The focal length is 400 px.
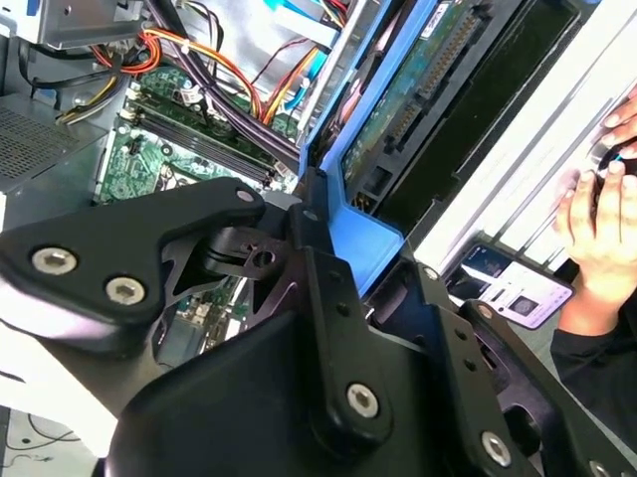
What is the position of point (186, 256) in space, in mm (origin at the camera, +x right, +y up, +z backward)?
(-32, -5, -96)

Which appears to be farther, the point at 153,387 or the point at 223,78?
the point at 223,78

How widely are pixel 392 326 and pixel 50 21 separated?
0.795 ft

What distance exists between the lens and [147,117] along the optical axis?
0.365 metres

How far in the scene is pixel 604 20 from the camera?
0.348m

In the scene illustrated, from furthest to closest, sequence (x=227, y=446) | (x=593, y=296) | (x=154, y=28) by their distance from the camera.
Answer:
(x=593, y=296)
(x=154, y=28)
(x=227, y=446)

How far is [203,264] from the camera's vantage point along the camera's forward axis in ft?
0.341

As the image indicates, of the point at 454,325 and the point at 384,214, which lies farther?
the point at 384,214

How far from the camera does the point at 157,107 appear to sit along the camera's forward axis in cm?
35.0

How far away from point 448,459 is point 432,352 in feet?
0.087

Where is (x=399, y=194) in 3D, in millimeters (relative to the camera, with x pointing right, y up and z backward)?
(28, 15, -137)

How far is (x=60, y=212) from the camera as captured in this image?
14.04 inches

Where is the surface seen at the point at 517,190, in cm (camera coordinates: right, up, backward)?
(21.9, 5.0, -42.9)

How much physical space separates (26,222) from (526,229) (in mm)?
490

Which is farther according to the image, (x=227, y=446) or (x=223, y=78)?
(x=223, y=78)

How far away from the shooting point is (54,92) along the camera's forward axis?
36.9 cm

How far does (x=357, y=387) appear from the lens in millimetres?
66

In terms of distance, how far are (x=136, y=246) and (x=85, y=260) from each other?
0.010 m

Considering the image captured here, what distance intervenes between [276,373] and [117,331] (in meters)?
0.027

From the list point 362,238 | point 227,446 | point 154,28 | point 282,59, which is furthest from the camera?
point 282,59

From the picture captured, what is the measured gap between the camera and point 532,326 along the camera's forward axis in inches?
20.27

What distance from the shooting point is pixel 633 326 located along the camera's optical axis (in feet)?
1.883

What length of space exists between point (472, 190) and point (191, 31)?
0.322 meters
